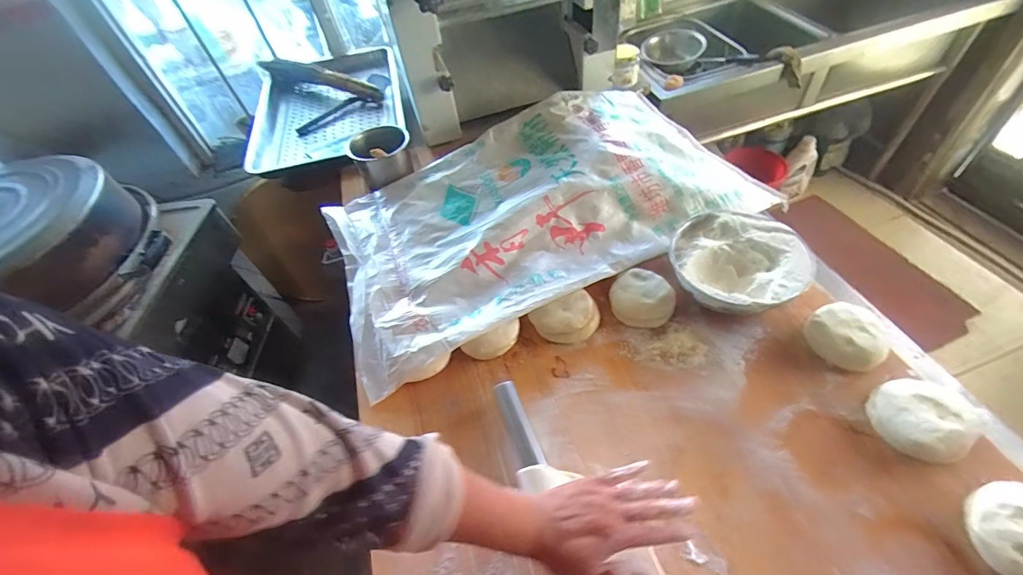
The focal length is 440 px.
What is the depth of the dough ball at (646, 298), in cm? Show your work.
Edges: (608, 298), (676, 298)
True span: about 10.9 cm
Apparent span = 676 - 608 = 68 px
Depth = focal length * true span / apparent span = 440 * 10.9 / 68 = 70.5 cm
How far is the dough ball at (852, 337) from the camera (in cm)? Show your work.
Edges: (804, 338), (889, 338)
True span: about 11.8 cm
Apparent span = 889 - 804 = 85 px
Depth = focal length * true span / apparent span = 440 * 11.8 / 85 = 61.1 cm
